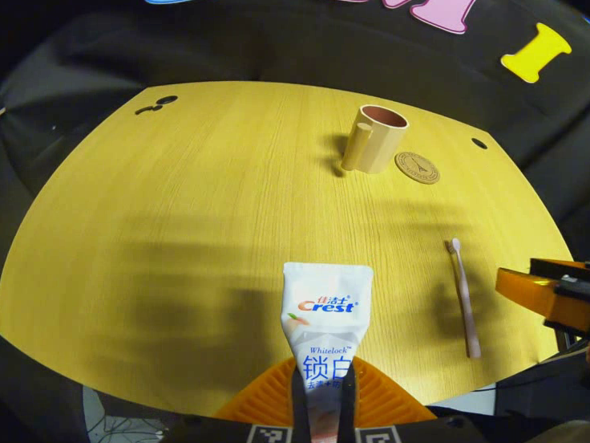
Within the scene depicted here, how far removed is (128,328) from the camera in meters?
0.208

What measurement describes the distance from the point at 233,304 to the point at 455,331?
264mm

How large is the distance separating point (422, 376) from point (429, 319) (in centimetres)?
8.0

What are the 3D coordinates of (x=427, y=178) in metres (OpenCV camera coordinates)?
(0.234, -0.094, 0.411)

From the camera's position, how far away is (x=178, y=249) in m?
0.274

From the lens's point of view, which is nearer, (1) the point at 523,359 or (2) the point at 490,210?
(1) the point at 523,359

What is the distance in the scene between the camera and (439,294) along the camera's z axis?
27.1 cm

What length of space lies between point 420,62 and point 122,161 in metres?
0.685

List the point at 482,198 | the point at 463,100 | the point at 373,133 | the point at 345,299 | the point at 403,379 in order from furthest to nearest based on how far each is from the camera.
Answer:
the point at 463,100 > the point at 482,198 > the point at 373,133 > the point at 403,379 > the point at 345,299

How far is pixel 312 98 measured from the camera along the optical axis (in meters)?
0.552

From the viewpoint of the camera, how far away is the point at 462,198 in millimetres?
398

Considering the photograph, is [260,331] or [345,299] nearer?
[345,299]

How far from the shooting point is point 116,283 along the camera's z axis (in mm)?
237

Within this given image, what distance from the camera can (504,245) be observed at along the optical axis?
34.2 centimetres

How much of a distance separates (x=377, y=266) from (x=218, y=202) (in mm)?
219

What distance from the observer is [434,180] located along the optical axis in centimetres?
41.2

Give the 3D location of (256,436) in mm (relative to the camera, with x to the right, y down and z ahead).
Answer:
(-16, 74, 51)

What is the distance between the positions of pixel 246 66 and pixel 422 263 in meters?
0.640

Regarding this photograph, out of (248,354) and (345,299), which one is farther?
(248,354)

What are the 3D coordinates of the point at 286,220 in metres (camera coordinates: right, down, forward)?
(-0.011, -0.002, 0.316)

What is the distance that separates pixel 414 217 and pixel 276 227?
7.88 inches

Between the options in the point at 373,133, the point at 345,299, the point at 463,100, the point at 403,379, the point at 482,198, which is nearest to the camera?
the point at 345,299

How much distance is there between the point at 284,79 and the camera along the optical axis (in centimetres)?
58.3
